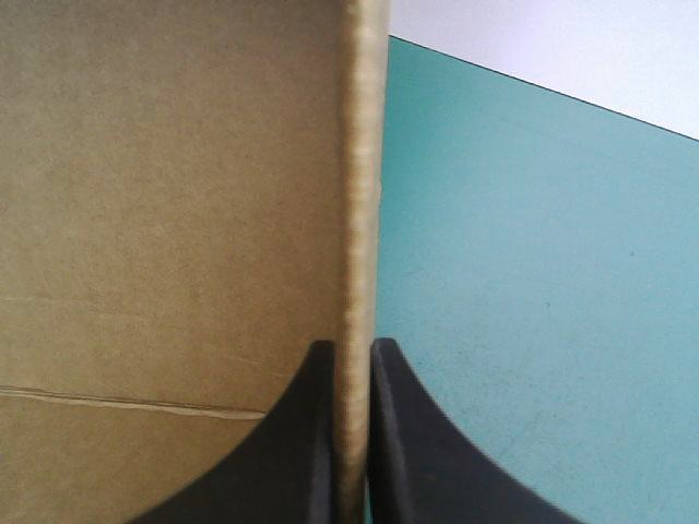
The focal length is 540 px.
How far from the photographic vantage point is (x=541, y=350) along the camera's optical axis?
432 mm

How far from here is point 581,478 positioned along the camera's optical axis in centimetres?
39.1

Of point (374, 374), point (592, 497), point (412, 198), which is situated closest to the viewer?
point (374, 374)

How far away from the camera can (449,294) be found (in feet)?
1.499

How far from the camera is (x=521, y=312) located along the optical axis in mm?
445

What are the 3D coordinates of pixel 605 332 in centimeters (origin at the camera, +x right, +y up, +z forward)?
(20.5, -7.6, 43.4)

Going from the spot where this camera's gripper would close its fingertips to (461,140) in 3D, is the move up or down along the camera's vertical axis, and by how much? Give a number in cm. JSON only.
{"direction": "up", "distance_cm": 12.5}

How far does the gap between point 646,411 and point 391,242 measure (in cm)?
23.4

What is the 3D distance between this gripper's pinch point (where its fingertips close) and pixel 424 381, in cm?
32.2

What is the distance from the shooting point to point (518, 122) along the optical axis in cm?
52.5

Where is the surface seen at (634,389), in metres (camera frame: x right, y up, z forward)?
(0.217, -0.116, 0.414)

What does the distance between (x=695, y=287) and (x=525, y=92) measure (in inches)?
9.23

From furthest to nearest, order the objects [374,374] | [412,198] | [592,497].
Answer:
[412,198], [592,497], [374,374]

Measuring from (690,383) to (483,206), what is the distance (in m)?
0.210

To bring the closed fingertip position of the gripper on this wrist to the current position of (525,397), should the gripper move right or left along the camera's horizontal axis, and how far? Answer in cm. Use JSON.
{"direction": "right", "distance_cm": 13.5}

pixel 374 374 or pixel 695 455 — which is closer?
pixel 374 374

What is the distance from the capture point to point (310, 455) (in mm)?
74

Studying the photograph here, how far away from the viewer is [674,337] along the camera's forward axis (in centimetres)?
42.8

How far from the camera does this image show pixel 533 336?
17.18 inches

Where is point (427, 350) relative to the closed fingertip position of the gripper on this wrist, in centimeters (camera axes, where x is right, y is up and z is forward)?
(6.3, -6.1, 31.5)

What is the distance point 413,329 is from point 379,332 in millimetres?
28

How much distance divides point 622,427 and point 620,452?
1.8cm

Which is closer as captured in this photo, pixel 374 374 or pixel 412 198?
pixel 374 374

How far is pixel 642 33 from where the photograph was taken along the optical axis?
531 mm

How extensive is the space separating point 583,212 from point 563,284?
0.239 feet

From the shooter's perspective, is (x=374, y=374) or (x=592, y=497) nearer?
(x=374, y=374)

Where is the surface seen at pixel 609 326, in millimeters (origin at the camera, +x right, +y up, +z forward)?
(209, -72, 435)
